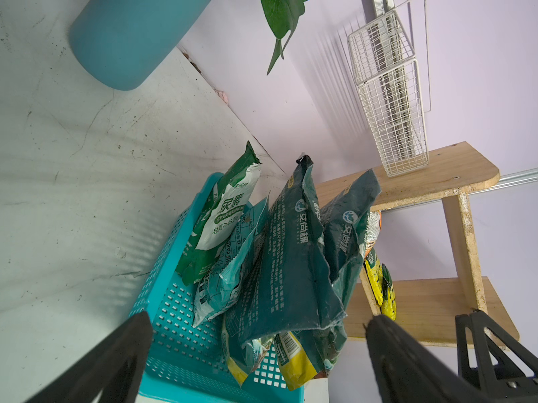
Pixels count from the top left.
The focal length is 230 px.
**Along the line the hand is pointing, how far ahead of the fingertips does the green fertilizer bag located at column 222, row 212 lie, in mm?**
184 mm along the approach axis.

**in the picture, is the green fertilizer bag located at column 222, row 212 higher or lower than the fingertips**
In the picture, the green fertilizer bag located at column 222, row 212 appears higher than the fingertips.

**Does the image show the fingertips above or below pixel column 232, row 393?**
The fingertips appear above pixel column 232, row 393 in the image.

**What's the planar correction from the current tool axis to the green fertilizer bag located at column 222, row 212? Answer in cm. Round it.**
It's 5 cm to the left and 5 cm down.

